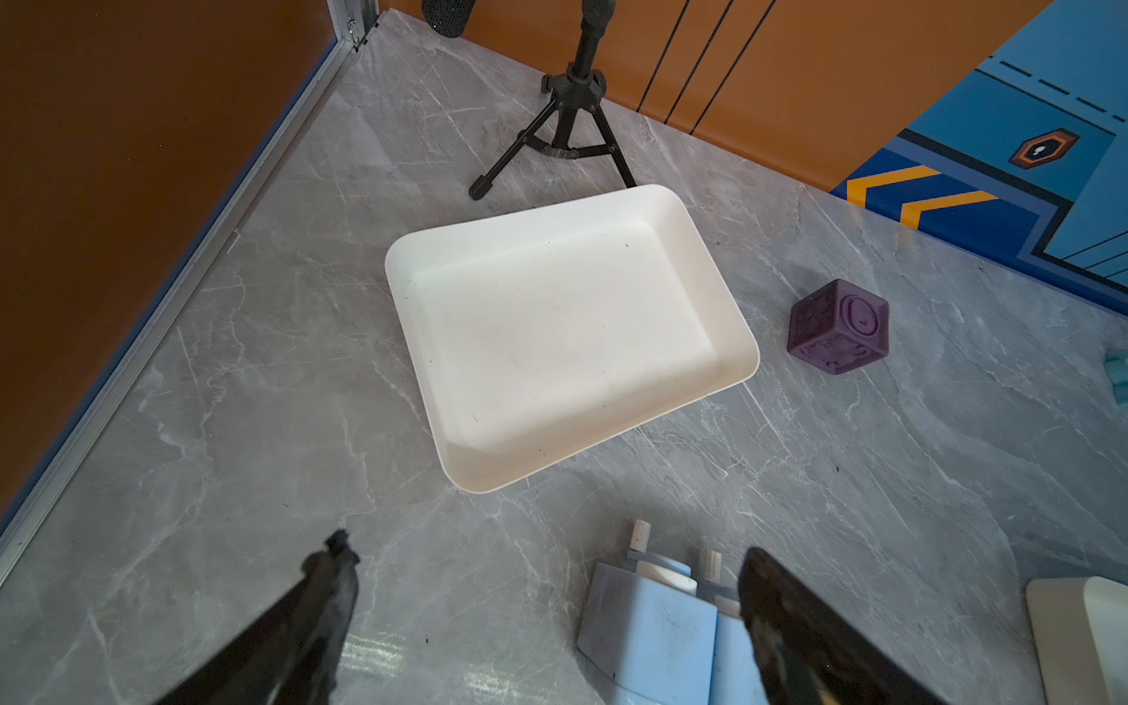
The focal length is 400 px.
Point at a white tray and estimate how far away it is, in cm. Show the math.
Position in the image: (573, 321)
Endpoints: (517, 212), (612, 436)
Apparent span = sqrt((612 - 517)^2 + (436 - 212)^2) = 243 px
True span ≈ 19.3 cm
Depth = focal length * true span / apparent span = 400 * 19.3 / 243 = 31.8 cm
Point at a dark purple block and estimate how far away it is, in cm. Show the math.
Position in the image: (840, 321)
Endpoints: (838, 279), (838, 373)
Apparent span = 373 - 279 = 94 px
True span ≈ 8.6 cm
Depth = focal length * true span / apparent span = 400 * 8.6 / 94 = 36.6 cm
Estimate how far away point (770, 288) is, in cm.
41.6
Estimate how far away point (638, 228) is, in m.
0.40
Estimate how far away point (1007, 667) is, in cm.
33.2
